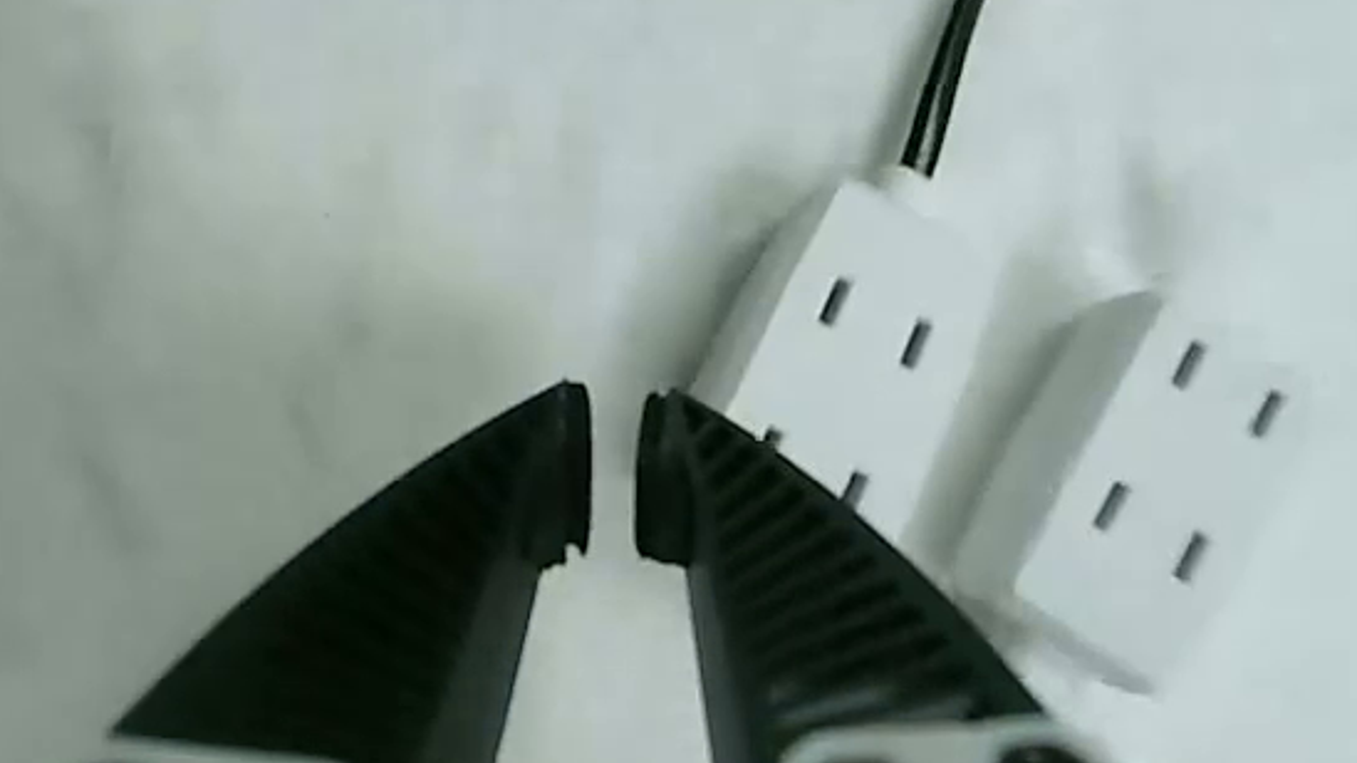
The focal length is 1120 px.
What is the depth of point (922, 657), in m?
0.090
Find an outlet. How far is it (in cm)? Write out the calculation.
Position in the image: (848, 345)
Edge pixels: (755, 263), (963, 393)
Size in pixels = √((963 − 755)² + (393 − 263)²) = 245 px
True size ≈ 3.3 cm
Depth = focal length × true size ÷ size in pixels = 1120 × 3.3 ÷ 245 = 15.1 cm
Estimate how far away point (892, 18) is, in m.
0.171
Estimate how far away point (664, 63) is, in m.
0.168
